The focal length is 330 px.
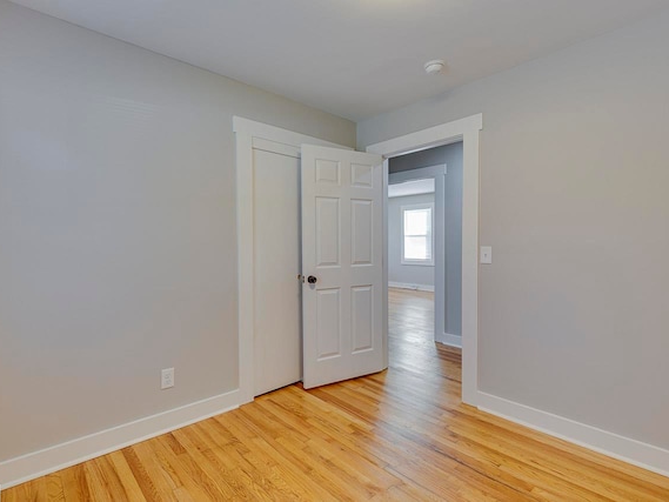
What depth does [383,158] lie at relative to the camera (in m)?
3.15

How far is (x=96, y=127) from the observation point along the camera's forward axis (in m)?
1.83

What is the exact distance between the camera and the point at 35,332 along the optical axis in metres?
1.65

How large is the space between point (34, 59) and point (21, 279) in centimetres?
112

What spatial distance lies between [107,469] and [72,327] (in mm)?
775

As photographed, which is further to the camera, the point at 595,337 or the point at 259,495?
the point at 595,337

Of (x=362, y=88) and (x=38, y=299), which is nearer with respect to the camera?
(x=38, y=299)

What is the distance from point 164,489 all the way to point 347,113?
300 cm

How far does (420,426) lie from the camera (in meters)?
2.21

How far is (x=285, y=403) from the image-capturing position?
2503 millimetres

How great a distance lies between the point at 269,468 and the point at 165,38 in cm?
249

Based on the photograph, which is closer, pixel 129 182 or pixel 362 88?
pixel 129 182

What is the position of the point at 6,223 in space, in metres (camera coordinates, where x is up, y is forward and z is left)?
(0.13, 1.57, 1.61)

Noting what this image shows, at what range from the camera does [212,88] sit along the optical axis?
2.30 metres

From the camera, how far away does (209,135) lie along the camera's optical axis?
7.51 feet

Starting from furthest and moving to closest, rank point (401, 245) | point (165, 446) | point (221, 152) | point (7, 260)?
1. point (401, 245)
2. point (221, 152)
3. point (165, 446)
4. point (7, 260)

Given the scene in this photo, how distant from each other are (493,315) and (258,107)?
7.62 ft

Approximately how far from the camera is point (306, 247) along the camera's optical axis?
2.73 meters

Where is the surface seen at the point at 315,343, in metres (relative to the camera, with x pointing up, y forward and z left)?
(-0.78, 2.79, 0.16)

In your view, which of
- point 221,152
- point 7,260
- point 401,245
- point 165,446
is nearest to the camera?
point 7,260

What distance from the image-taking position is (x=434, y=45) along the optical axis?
2012 mm

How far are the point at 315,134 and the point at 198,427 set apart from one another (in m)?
2.44

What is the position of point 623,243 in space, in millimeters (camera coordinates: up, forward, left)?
(39, 1912, -1602)
